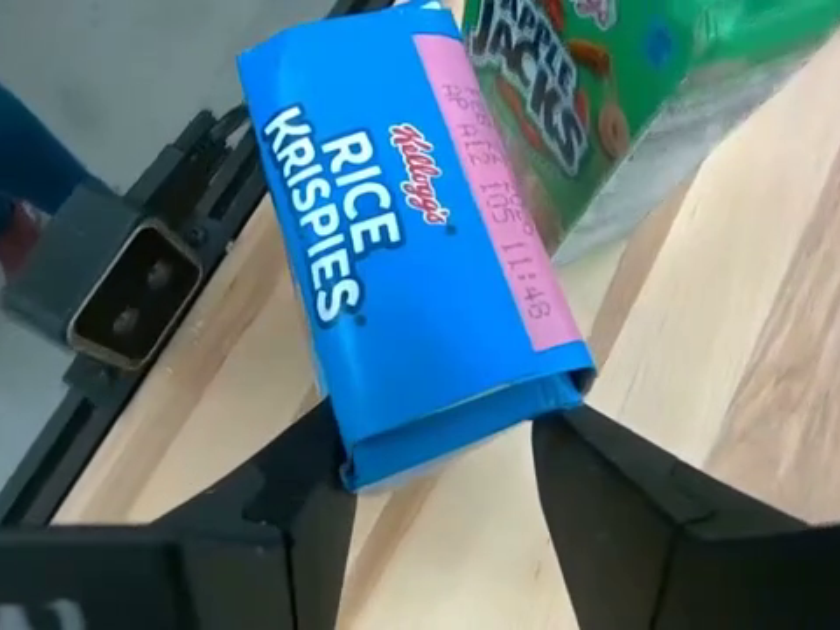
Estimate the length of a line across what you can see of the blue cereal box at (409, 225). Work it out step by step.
Actual span ≈ 3.7 cm
Opposite edges: (293, 271), (513, 185)
Span in the image = √((513 − 293)² + (271 − 185)²) = 236 px
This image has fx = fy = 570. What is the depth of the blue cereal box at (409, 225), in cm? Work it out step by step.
Depth = focal length × actual span / span in the image = 570 × 3.7 / 236 = 8.9 cm
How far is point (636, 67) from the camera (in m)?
0.110
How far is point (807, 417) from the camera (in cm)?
19.2
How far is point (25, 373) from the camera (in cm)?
106.6
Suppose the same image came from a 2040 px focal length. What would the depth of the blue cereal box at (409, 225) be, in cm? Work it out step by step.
Depth = focal length × actual span / span in the image = 2040 × 3.7 / 236 = 32.0 cm
